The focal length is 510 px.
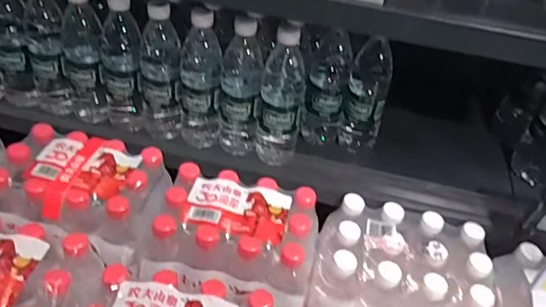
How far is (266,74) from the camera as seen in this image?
2.481 feet

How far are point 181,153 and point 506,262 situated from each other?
1.776 ft

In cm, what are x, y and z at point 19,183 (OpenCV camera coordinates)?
(-36.3, 4.3, 72.4)

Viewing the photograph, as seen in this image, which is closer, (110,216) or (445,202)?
(110,216)

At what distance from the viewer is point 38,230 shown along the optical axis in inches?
26.30

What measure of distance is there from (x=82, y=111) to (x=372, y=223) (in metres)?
0.536

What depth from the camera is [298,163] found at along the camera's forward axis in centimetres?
83.3

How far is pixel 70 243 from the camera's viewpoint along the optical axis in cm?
67.2

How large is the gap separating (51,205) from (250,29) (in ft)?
1.242

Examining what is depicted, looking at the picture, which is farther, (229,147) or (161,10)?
(229,147)

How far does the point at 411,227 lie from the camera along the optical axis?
2.542 feet

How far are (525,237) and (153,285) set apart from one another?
0.541 m

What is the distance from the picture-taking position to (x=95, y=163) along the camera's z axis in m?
0.763

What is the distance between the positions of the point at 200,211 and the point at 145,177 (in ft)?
0.389

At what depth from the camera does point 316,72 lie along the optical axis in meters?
0.814

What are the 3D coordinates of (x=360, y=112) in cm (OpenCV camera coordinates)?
(14.3, -6.7, 82.2)

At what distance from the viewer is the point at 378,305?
0.703 m

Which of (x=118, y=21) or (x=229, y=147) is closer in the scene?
(x=118, y=21)

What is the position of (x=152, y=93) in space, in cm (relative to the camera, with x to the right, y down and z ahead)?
(-19.0, -9.5, 80.0)

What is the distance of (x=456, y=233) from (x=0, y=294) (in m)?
0.628

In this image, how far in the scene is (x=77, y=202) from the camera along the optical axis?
0.714 meters
